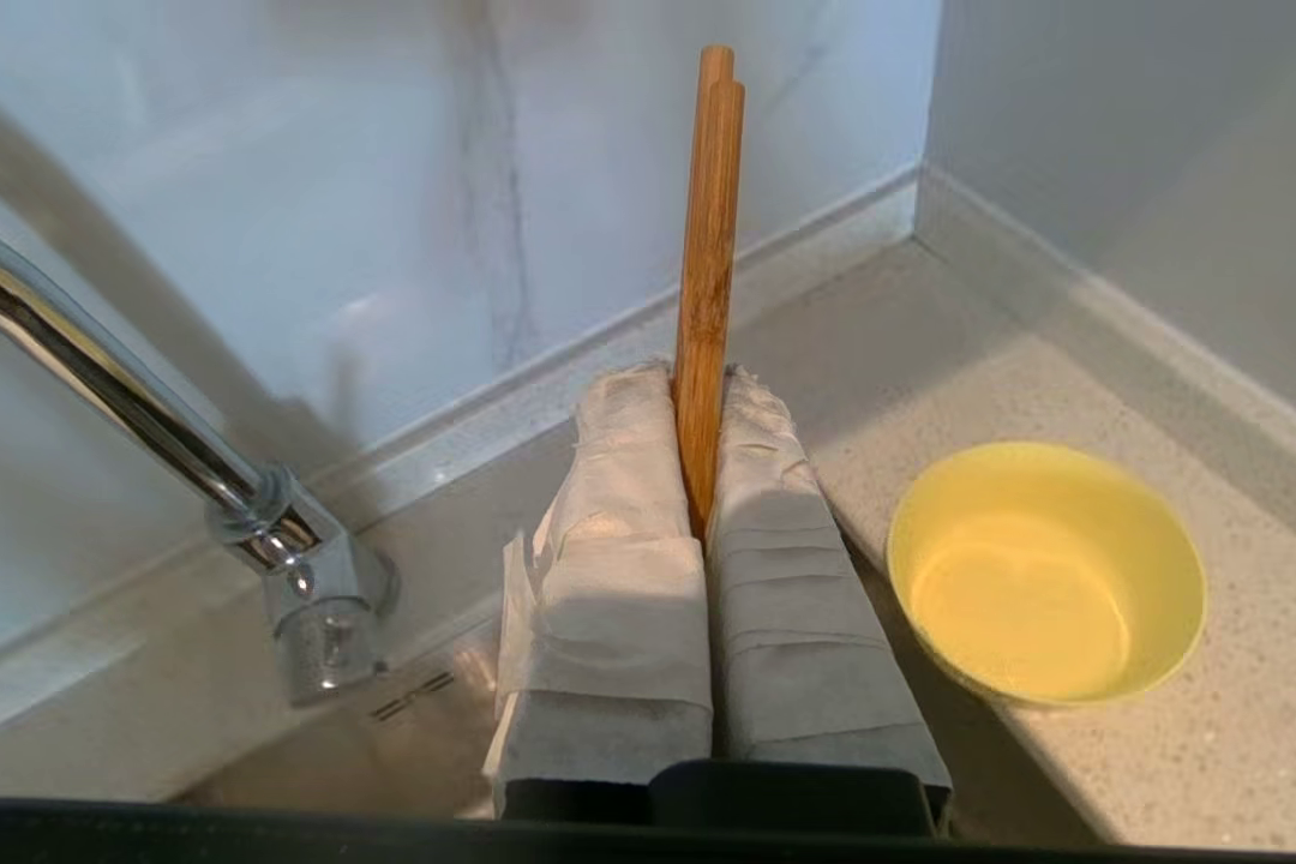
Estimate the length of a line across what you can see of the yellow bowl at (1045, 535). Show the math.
Physical size ~ 11.6 cm
Edge pixels: (1045, 443), (1045, 706)
Size in the image = 706 - 443 = 263 px
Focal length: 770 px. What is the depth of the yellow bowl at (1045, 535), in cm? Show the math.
Depth = focal length * physical size / size in the image = 770 * 11.6 / 263 = 34.0 cm
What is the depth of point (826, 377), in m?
0.466
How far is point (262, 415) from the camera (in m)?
0.396
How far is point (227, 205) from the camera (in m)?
0.320
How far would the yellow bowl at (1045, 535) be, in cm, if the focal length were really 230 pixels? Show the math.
Depth = focal length * physical size / size in the image = 230 * 11.6 / 263 = 10.1 cm
